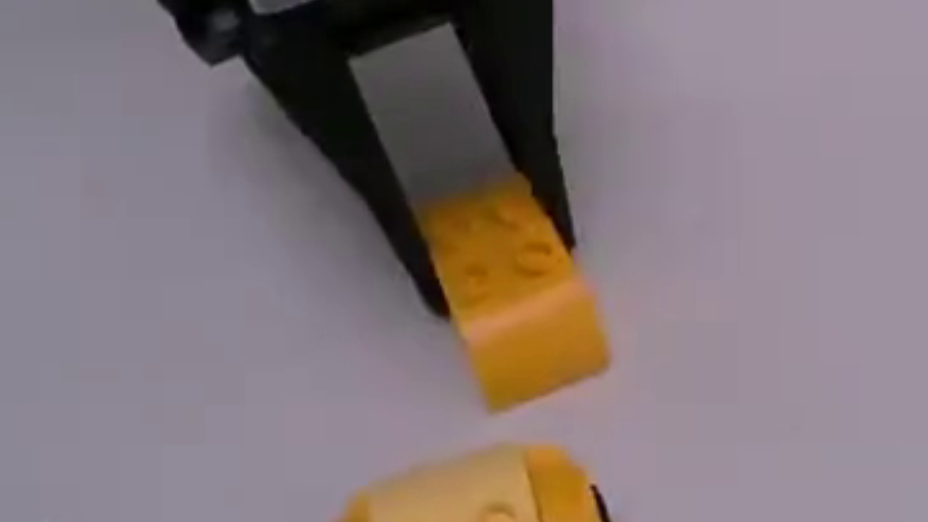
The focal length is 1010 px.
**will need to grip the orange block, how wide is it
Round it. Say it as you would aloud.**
three centimetres

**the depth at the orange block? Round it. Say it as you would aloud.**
twenty-four centimetres

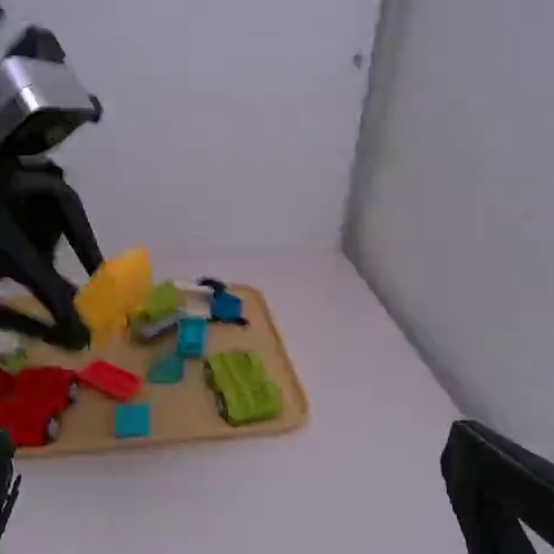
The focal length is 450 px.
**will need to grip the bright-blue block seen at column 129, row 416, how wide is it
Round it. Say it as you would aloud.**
three centimetres

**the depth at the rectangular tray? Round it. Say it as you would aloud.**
forty-seven centimetres

